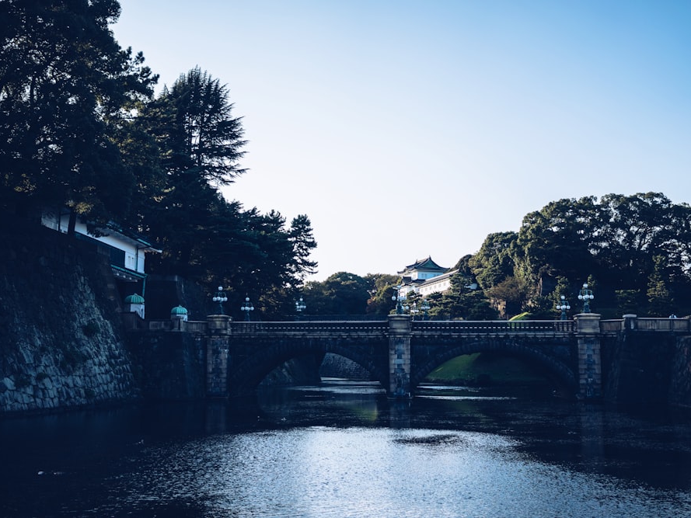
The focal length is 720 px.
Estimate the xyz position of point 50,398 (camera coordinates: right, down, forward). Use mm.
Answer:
(-17819, 8445, 43535)

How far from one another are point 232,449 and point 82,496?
11232 mm

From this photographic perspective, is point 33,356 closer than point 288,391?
Yes

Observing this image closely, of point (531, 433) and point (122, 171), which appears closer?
point (531, 433)

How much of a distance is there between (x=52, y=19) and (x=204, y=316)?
3522 centimetres

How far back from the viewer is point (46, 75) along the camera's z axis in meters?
48.4

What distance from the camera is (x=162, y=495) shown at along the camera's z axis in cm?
2332

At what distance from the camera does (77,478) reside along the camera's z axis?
25341mm

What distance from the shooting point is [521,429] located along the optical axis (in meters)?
41.0

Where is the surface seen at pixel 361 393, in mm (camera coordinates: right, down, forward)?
(1735, 14248, 75793)

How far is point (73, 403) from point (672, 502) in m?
36.5

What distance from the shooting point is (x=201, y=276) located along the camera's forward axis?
78376mm

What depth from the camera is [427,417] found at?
1885 inches

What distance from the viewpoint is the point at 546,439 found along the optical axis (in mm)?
36279

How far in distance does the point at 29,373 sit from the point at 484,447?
26.5m

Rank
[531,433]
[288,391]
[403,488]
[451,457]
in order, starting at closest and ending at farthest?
[403,488] < [451,457] < [531,433] < [288,391]

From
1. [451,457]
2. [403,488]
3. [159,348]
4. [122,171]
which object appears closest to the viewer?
[403,488]

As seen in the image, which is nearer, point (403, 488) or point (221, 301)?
point (403, 488)

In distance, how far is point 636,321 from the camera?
5632cm

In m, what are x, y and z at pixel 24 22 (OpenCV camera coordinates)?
(-20.43, -15.04, 45.96)

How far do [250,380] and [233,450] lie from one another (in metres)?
29.9

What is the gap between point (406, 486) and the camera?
25.5 m

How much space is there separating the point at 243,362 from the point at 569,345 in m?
27.4
